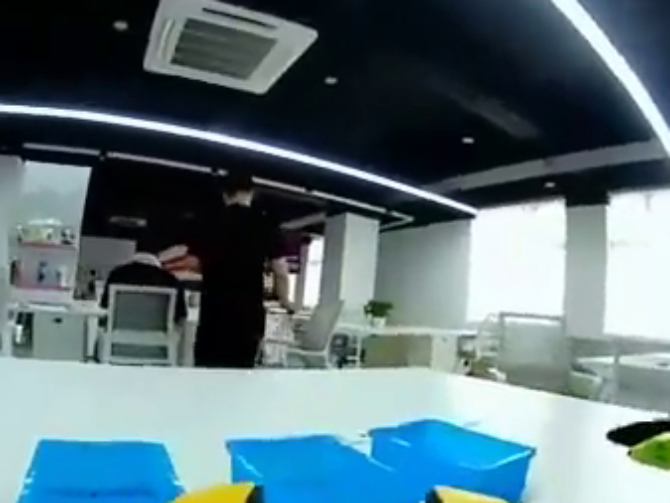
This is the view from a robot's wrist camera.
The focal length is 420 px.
Q: What's nearer the camera in this picture, pixel (36,344) or pixel (641,253)? Answer in JSON.
A: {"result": "pixel (36,344)"}
Q: Need depth of pixel (12,460) from the camera. Give it in m. Answer in JSON.
A: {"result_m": 0.31}
Q: Estimate the true distance between pixel (36,344) and pixel (641,253). Give it in m. Answer in JSON.
A: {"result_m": 5.63}
Q: From this vantage point, how far off is pixel (86,158)? Give it in m. Answer in JSON.
A: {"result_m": 4.43}
